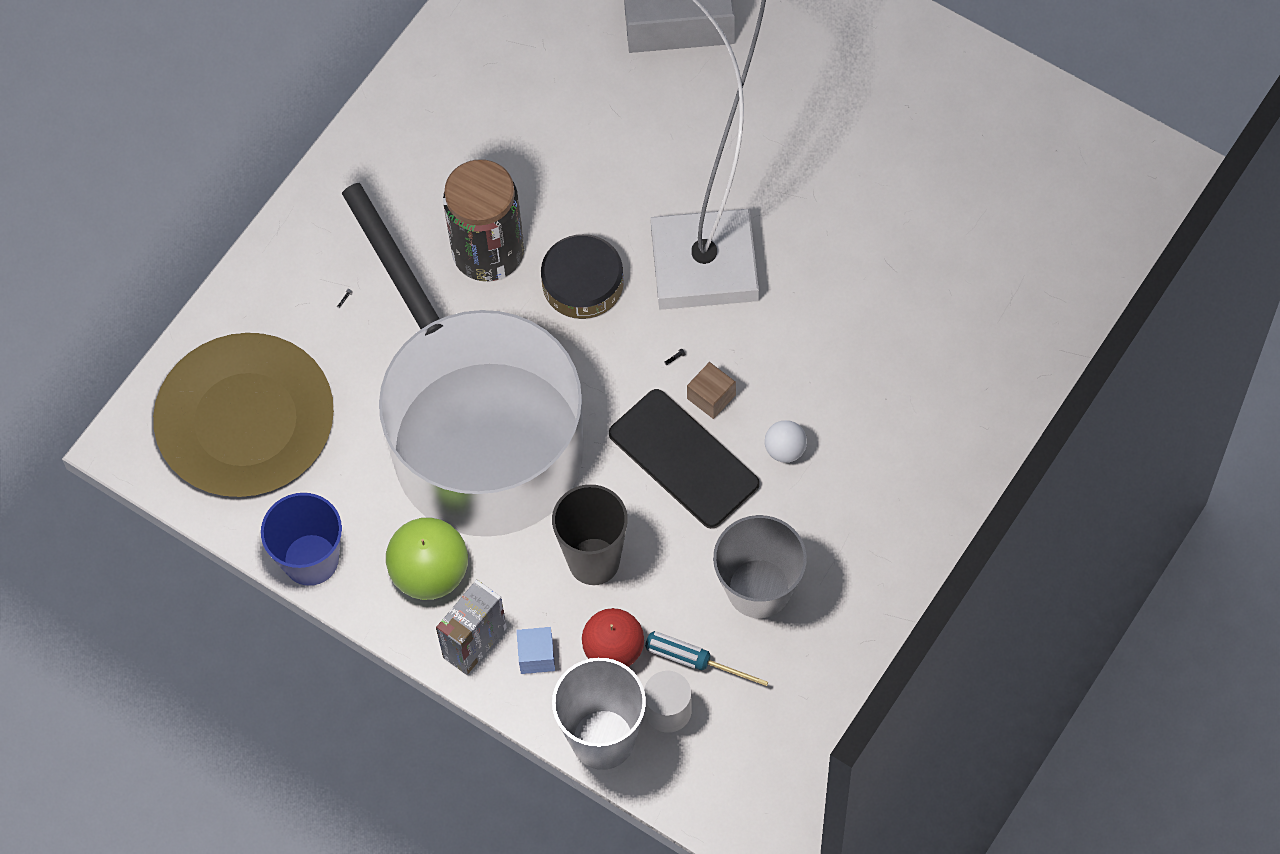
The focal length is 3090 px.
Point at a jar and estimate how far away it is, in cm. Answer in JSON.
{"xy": [483, 220], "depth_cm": 310.5}
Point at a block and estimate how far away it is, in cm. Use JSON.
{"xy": [535, 650], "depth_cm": 301.9}
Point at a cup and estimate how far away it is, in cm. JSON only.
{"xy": [591, 532], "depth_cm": 308.7}
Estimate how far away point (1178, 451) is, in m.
3.349
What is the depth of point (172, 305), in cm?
415.5
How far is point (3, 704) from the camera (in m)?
3.925
